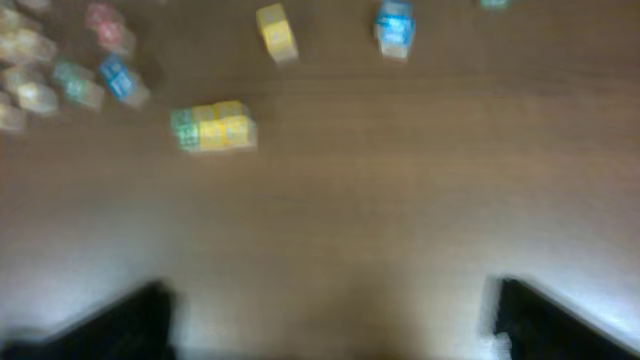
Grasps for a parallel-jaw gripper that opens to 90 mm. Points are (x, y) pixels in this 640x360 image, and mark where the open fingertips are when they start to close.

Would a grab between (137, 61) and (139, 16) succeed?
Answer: No

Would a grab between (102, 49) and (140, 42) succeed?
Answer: Yes

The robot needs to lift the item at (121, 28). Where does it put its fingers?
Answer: [[112, 59], [133, 23]]

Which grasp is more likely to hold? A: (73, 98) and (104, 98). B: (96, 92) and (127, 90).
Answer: A

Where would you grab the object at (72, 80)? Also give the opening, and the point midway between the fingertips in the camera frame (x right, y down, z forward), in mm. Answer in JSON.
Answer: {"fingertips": [[88, 115], [92, 71]], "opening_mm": 63, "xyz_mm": [-320, -121, 453]}

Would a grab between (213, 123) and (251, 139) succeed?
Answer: No

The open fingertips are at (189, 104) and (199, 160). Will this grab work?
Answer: Yes

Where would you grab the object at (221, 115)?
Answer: [[214, 104], [218, 154]]

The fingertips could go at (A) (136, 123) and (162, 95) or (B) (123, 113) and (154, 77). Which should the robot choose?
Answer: B

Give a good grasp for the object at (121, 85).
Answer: [[125, 117], [142, 59]]

